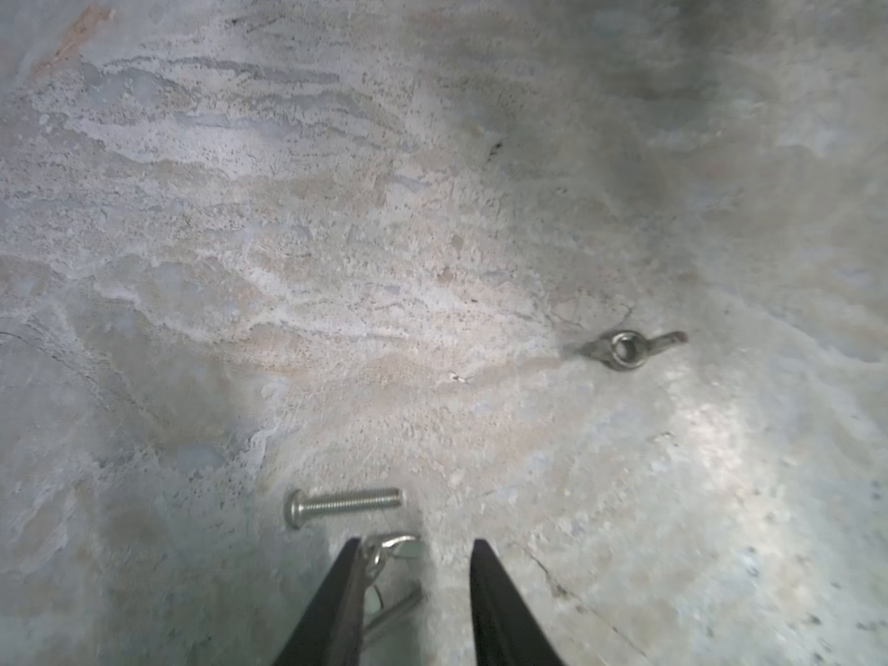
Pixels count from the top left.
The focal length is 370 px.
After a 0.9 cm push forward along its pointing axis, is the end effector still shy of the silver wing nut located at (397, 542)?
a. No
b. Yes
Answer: b
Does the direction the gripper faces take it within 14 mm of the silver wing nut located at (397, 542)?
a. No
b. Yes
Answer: a
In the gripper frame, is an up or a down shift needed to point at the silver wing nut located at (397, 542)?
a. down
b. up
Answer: a
